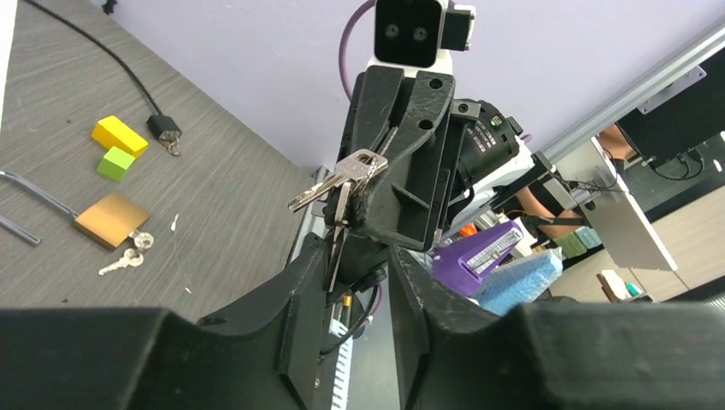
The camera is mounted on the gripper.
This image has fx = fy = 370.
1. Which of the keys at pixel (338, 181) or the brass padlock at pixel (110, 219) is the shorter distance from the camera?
Between the keys at pixel (338, 181) and the brass padlock at pixel (110, 219), the one closer to the camera is the keys.
